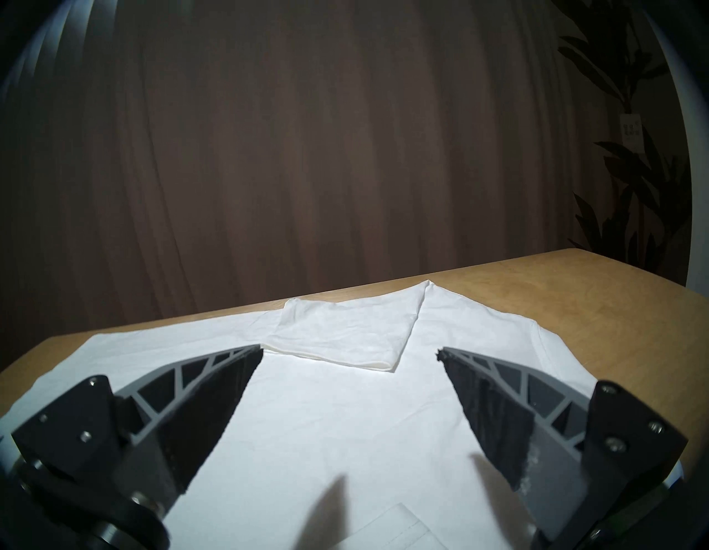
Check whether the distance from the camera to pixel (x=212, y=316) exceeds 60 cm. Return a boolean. false
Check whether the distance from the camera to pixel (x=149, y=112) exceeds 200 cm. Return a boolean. false
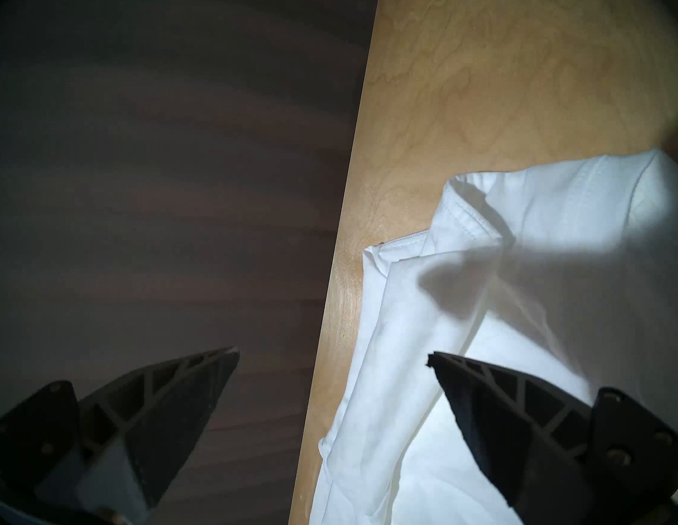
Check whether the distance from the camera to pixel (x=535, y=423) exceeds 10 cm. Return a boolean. false
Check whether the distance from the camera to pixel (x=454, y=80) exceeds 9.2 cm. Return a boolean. true
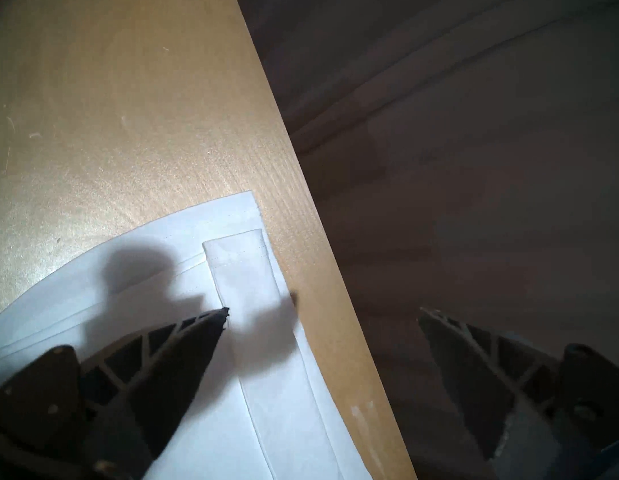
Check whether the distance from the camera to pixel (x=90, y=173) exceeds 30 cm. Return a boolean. false
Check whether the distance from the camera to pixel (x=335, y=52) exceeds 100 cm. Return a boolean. false
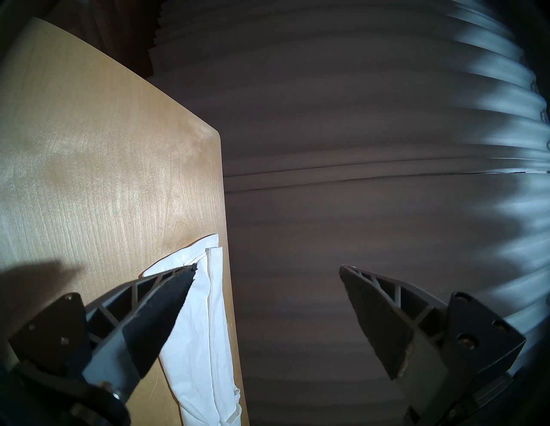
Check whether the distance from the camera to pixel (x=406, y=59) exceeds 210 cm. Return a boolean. false
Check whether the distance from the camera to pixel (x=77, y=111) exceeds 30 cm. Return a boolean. false
